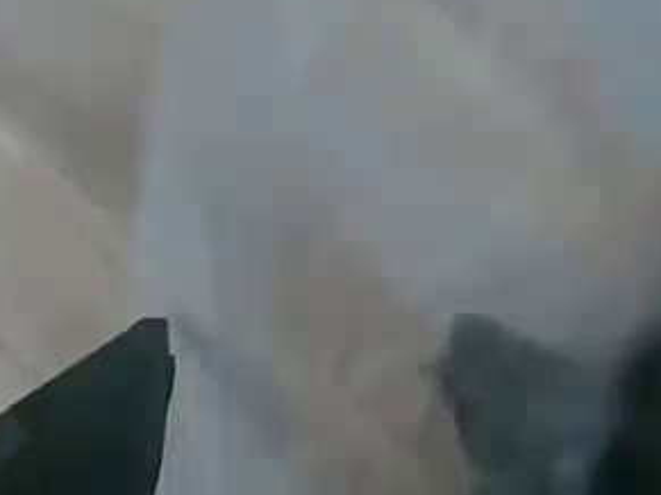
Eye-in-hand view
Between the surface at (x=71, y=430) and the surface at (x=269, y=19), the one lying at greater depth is the surface at (x=269, y=19).
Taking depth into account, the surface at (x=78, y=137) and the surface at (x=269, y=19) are 2.2 inches apart.
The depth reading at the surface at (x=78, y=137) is 7.0 inches.
